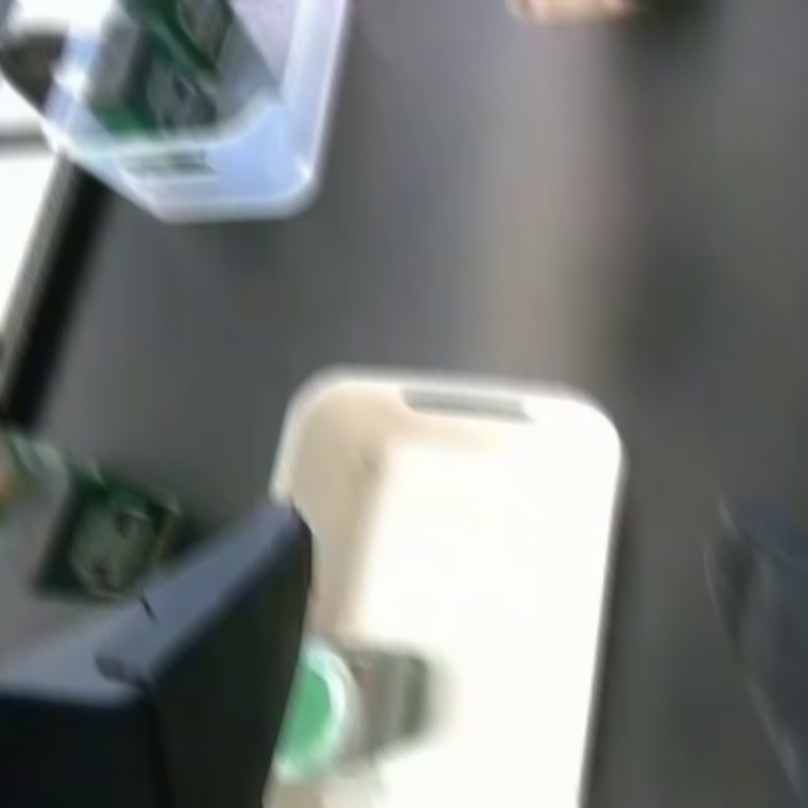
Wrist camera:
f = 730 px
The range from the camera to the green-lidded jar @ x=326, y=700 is 0.25 m.
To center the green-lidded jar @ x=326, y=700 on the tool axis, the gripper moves 0.05 m to the left and 0.12 m down.
